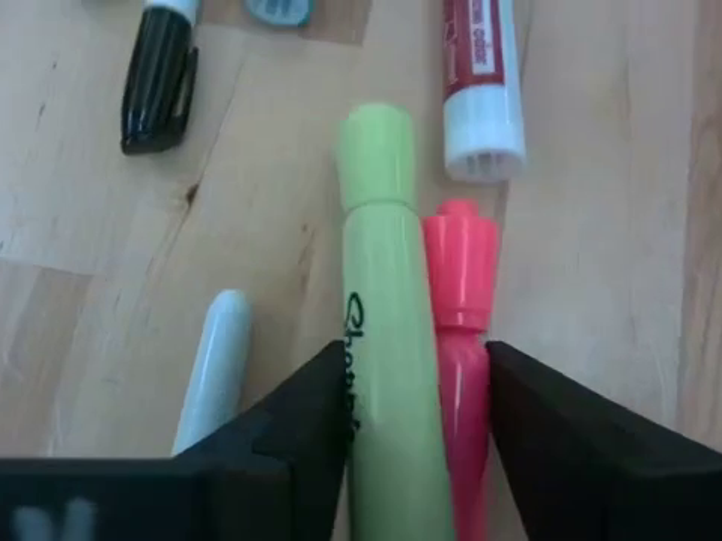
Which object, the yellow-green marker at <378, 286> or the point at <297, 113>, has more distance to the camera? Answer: The point at <297, 113>.
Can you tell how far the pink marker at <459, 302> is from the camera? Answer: It's 9.6 cm away.
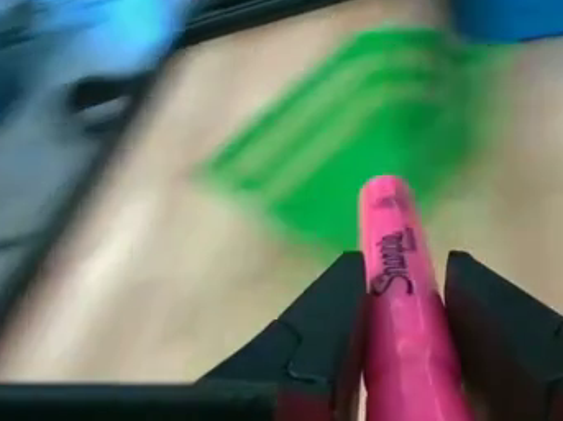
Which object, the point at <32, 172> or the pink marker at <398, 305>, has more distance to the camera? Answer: The point at <32, 172>.
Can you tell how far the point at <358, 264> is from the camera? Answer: It's 9.8 cm away.
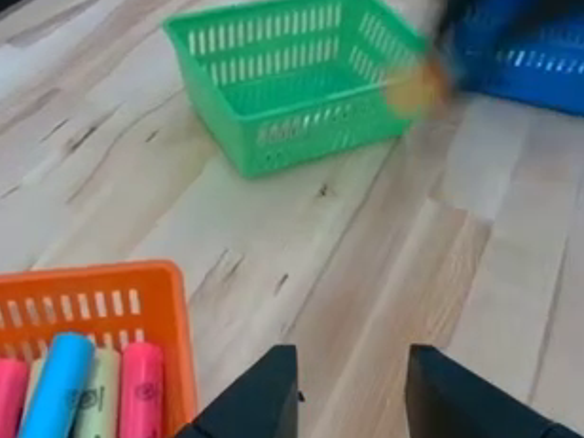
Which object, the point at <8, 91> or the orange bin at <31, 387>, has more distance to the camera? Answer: The point at <8, 91>.
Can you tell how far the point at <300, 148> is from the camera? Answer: It's 37.9 cm away.
